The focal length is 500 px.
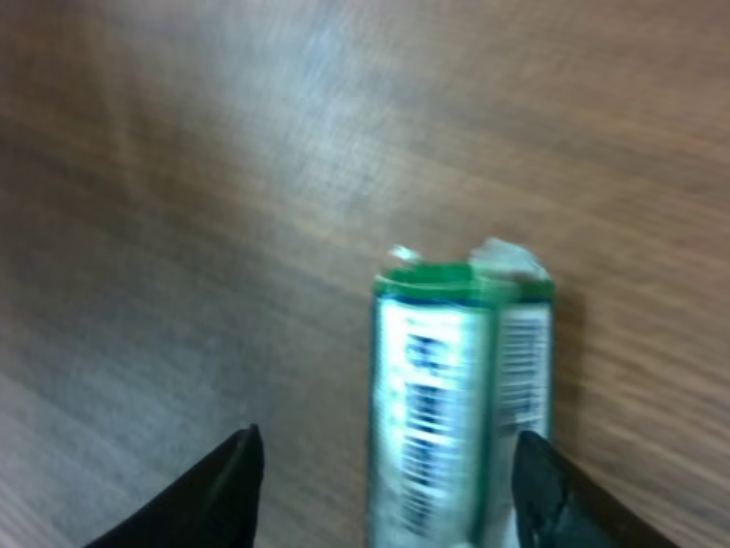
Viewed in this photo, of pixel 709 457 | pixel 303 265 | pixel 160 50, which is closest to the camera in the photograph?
pixel 709 457

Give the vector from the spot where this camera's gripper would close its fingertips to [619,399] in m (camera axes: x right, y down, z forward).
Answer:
(0.056, -0.005, 0.018)

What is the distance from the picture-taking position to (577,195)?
4.66 inches

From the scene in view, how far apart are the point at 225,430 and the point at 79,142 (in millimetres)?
114

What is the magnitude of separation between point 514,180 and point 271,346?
8.3 cm

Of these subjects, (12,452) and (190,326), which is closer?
(190,326)

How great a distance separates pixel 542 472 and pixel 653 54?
0.100 metres

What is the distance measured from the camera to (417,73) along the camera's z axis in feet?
0.441

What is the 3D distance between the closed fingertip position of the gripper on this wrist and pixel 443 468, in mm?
11

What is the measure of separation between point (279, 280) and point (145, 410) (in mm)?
65

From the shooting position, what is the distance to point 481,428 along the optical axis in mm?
90

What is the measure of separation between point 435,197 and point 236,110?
0.230ft

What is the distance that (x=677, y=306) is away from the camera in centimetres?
11.0

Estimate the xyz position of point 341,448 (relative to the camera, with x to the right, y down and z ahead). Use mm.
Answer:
(-6, 49, 138)

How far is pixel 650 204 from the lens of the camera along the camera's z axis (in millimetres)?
112

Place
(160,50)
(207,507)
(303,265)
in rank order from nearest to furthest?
(207,507) < (303,265) < (160,50)

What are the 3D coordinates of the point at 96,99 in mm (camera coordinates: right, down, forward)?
(-94, -61, 176)

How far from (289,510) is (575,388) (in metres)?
0.087

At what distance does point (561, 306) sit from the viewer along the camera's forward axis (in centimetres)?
11.9

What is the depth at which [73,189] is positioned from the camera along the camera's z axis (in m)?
0.178

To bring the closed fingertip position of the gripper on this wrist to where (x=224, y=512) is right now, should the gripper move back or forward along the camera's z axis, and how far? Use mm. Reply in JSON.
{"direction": "back", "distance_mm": 20}

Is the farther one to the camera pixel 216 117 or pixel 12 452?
pixel 12 452

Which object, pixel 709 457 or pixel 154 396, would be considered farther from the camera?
pixel 154 396

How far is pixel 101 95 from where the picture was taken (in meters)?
0.175

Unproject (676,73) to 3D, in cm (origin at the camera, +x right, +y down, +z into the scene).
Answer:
(7.3, -4.7, 11.2)

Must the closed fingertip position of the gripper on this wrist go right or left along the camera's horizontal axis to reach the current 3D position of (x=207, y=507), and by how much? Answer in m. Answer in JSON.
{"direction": "left", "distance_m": 0.026}

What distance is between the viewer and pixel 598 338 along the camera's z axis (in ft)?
0.378
